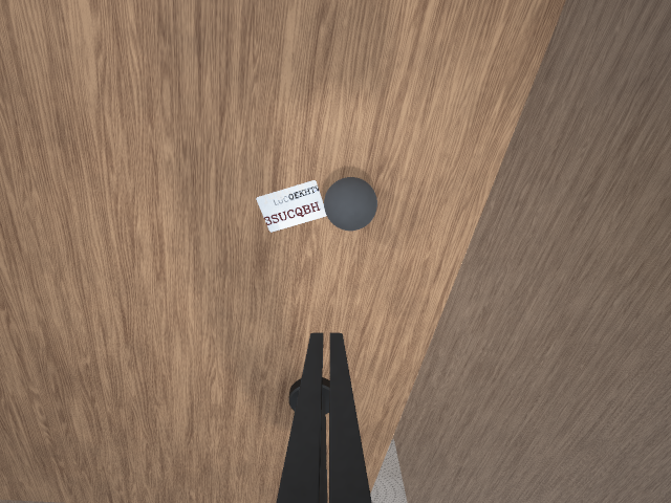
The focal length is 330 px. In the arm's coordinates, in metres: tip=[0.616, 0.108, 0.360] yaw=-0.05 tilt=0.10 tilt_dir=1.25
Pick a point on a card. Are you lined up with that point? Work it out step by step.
Card: pixel (291, 205)
Spot straight below the gripper: (322, 167)
Gap right in the image ≈ -0.042 m
Gap up in the image ≈ -0.053 m
Image right, in the arm's axes = (cos(yaw), sin(yaw)) = (cos(-0.05), sin(-0.05)) = (0.999, -0.050)
Image up, in the arm's axes = (-sin(yaw), cos(yaw)) = (0.050, 0.999)
Move = gap right × image right + gap up × image up = -0.042 × (0.999, -0.050) + (-0.053) × (0.050, 0.999) = (-0.045, -0.051) m
Goal = tip + move = (0.616, 0.108) + (-0.045, -0.051) = (0.571, 0.057) m
Length of the move = √((-0.045)² + (-0.051)²) = 0.068 m
Lined up (within 0.02 m)? 0.068 ≥ 0.02, so no
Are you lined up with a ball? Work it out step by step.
Ball: pixel (350, 203)
Spot straight below the gripper: (322, 167)
Gap right in the image ≈ 0.033 m
Gap up in the image ≈ -0.027 m
Image right, in the arm's axes = (cos(yaw), sin(yaw)) = (cos(-0.05), sin(-0.05)) = (0.999, -0.050)
Image up, in the arm's axes = (-sin(yaw), cos(yaw)) = (0.050, 0.999)
Move = gap right × image right + gap up × image up = 0.033 × (0.999, -0.050) + (-0.027) × (0.050, 0.999) = (0.032, -0.029) m
Goal = tip + move = (0.616, 0.108) + (0.032, -0.029) = (0.648, 0.079) m
Length of the move = √(0.032² + (-0.029)²) = 0.043 m
Lined up (within 0.02 m)? 0.043 ≥ 0.02, so no
